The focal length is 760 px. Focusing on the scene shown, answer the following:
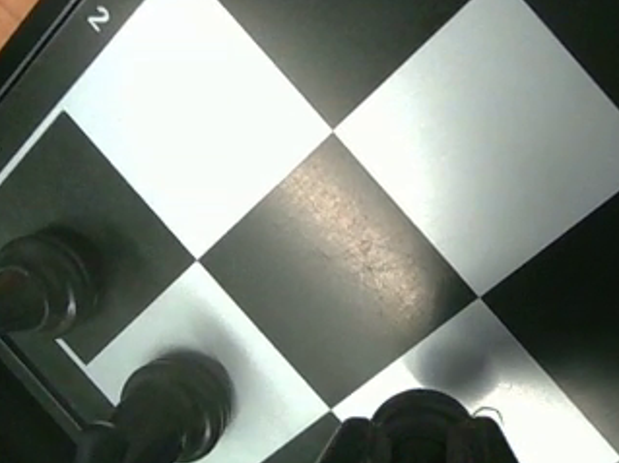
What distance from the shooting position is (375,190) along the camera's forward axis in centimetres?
10.8

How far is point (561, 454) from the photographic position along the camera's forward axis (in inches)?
4.32

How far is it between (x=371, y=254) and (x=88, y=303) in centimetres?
4.9

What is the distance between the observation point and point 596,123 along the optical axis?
94mm

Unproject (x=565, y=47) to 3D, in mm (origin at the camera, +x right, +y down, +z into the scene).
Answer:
(33, -24, 93)

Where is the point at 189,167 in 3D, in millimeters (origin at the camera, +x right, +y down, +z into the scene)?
(-18, -10, 119)

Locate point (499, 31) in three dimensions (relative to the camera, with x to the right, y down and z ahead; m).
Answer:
(0.025, -0.026, 0.095)

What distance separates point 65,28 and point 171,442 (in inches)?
2.57

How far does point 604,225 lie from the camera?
0.320 feet

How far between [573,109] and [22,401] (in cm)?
15.7

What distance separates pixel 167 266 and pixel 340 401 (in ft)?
0.114

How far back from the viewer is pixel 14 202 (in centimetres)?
13.3

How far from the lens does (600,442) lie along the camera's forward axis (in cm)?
10.7

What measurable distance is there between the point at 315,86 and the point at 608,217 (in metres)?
0.044

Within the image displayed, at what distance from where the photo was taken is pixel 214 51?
11.1 centimetres

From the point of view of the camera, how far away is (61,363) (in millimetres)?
141

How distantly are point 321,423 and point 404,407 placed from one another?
27 mm

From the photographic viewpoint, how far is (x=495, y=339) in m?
0.108
